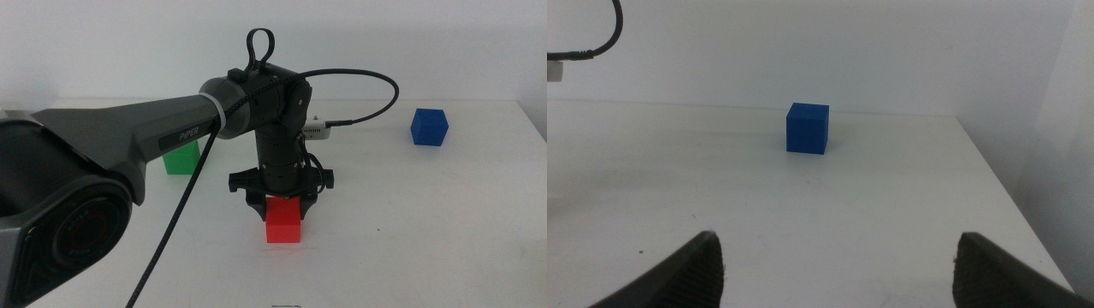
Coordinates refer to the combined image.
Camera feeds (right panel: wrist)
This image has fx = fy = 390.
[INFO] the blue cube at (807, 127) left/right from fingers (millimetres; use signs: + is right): -24
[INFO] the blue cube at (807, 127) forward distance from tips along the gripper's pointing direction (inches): 15
